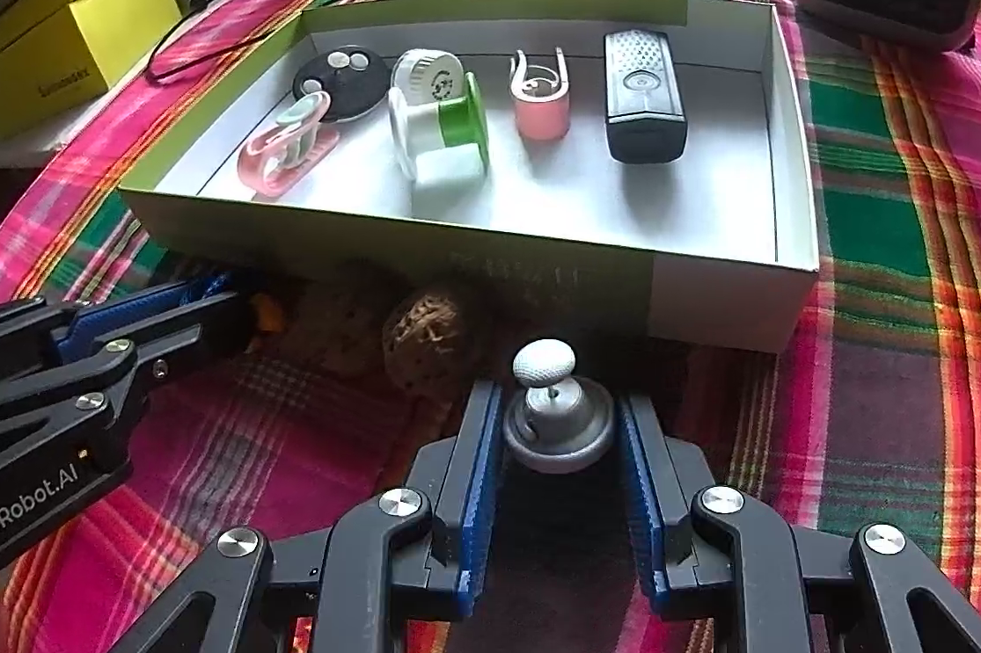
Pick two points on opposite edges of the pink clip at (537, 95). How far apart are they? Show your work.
True span ≈ 2.1 cm
Opposite edges: (512, 96), (569, 95)
Span in pixels = sqrt((569 - 512)^2 + (96 - 95)^2) = 57 px
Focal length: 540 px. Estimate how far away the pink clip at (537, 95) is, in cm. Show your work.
Distance = focal length * true span / span in pixels = 540 * 2.1 / 57 = 19.9 cm
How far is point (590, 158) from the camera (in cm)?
19.1
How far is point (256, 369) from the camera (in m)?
0.15
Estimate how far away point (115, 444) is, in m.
0.08
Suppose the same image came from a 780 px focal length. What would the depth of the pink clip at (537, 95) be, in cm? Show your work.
Distance = focal length * true span / span in pixels = 780 * 2.1 / 57 = 28.7 cm
